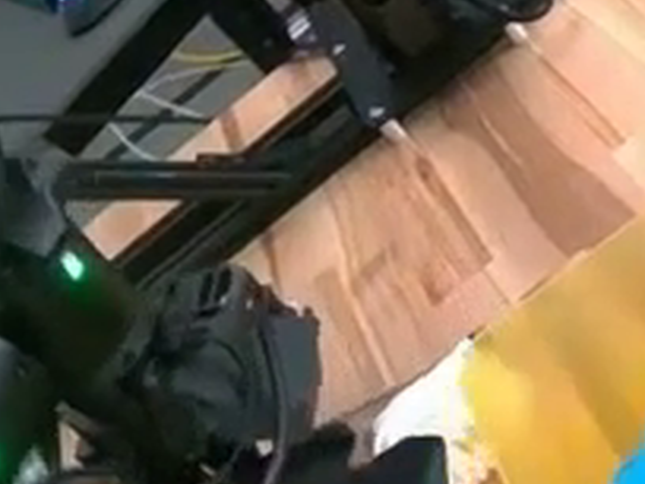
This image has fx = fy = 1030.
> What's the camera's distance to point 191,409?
Point 191,409 sits about 0.459 m away.
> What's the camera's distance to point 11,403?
Point 11,403 sits about 0.396 m away.
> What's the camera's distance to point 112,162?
Point 112,162 sits about 0.713 m away.
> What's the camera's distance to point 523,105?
Point 523,105 sits about 0.644 m away.
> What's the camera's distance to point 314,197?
Point 314,197 sits about 0.736 m away.
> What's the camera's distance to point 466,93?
Point 466,93 sits about 0.694 m away.
